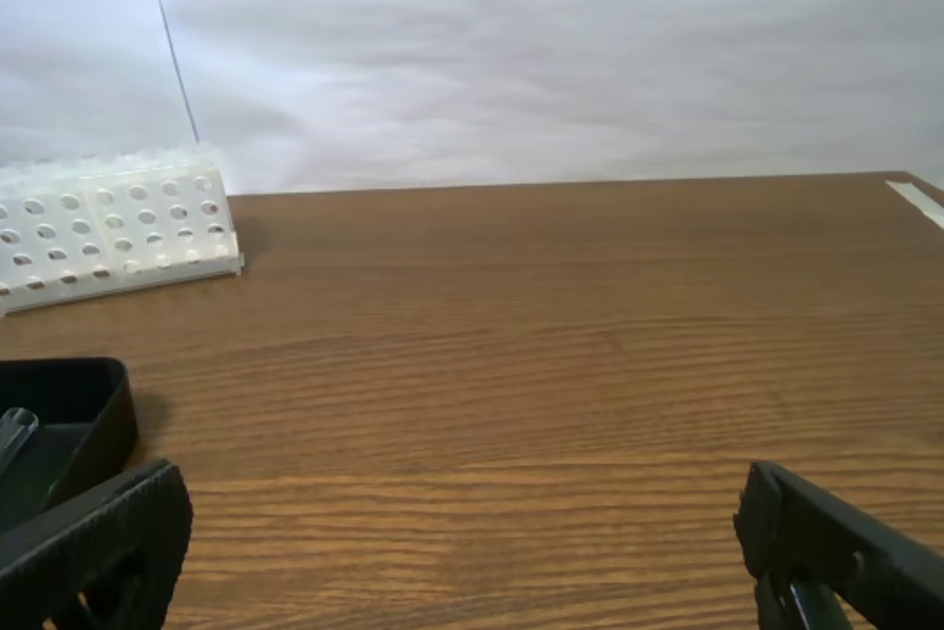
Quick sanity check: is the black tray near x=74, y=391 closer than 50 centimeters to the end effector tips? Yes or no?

yes

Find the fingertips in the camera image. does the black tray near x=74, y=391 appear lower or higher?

higher

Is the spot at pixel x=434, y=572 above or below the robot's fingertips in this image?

below

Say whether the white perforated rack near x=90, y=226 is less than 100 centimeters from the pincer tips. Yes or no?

yes

